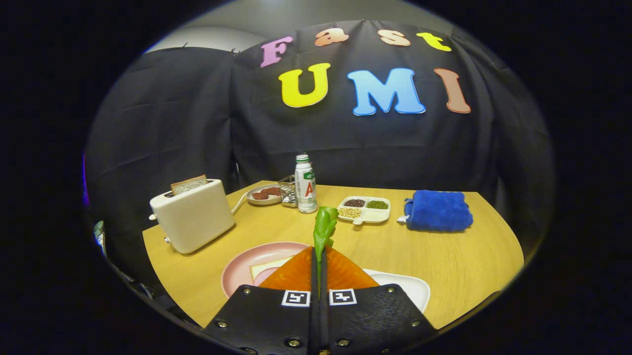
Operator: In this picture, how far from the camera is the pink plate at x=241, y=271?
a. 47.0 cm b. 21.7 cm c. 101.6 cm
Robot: b
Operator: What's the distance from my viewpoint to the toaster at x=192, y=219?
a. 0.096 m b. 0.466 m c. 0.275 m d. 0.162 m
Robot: c
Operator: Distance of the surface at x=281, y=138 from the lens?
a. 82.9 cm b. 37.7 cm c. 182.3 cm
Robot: a
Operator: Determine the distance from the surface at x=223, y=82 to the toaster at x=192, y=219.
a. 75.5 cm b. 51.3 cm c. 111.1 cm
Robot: c
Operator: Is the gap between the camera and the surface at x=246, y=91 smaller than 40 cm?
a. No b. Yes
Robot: a
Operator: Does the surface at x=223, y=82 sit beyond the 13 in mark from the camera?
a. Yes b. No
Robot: a
